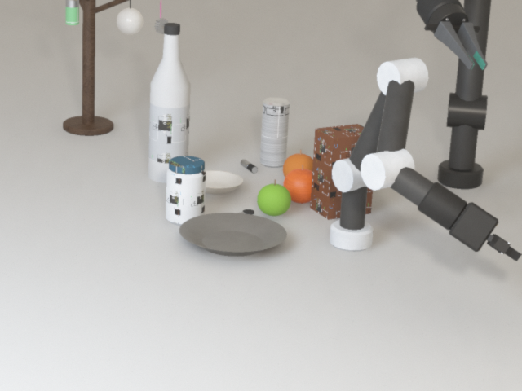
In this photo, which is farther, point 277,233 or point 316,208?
point 316,208

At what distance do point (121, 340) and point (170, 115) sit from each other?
70.8 cm

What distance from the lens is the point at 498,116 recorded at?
321.7cm

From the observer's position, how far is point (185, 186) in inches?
95.29

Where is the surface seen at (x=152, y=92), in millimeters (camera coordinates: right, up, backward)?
(-204, 194, -2620)

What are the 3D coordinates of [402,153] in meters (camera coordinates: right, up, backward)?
(0.215, 0.064, -2.112)

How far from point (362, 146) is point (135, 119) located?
2.850 feet

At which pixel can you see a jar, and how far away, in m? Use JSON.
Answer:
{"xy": [185, 189], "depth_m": 2.422}

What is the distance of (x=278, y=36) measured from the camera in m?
3.867

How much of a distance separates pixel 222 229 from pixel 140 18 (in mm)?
707

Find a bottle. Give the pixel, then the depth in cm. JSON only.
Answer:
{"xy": [168, 107], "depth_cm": 261.2}

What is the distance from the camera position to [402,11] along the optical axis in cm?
425.7

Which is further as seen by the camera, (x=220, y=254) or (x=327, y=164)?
(x=327, y=164)

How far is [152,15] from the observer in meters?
4.042

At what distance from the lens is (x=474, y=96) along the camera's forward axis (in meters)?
2.674

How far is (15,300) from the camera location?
6.953ft

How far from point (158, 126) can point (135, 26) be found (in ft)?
1.308

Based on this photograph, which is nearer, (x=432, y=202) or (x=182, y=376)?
(x=182, y=376)

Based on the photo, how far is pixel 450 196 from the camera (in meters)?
2.088
